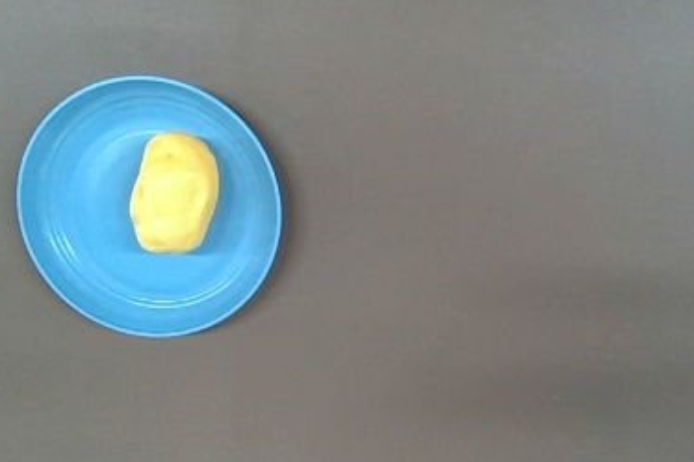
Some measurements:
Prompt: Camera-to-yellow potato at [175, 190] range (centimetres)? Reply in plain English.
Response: The z-distance from the camera to the yellow potato at [175, 190] is 50.9 cm.

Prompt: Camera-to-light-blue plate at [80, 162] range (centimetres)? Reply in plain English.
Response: The z-distance from the camera to the light-blue plate at [80, 162] is 54.8 cm.

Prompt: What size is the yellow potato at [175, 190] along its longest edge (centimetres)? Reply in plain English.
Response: The estimated length of the yellow potato at [175, 190] is 8.6 cm.

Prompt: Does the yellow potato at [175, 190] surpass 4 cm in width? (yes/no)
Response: Yes

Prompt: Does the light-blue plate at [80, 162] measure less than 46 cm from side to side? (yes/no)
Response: Yes

